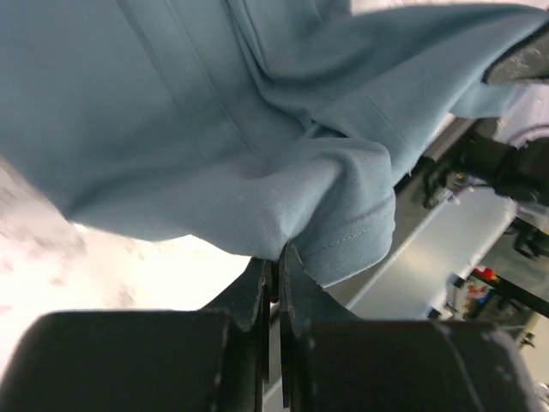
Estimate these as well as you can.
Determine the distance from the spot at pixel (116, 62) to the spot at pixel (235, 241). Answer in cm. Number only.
12.5
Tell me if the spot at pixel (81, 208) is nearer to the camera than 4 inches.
no
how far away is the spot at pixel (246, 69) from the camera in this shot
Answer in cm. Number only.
23.6
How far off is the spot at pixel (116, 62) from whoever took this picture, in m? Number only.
0.182
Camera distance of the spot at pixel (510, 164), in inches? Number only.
18.0
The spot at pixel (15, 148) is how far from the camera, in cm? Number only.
17.0
